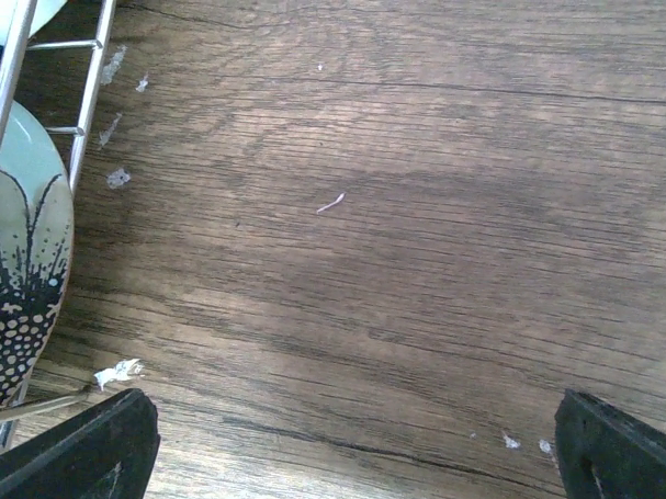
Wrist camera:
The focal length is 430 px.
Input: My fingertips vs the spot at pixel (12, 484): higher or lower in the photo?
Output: Higher.
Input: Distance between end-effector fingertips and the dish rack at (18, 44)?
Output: Around 118 mm.
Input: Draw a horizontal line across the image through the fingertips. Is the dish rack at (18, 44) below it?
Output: No.
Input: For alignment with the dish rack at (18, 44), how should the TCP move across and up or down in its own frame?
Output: Left: 81 mm, up: 76 mm.
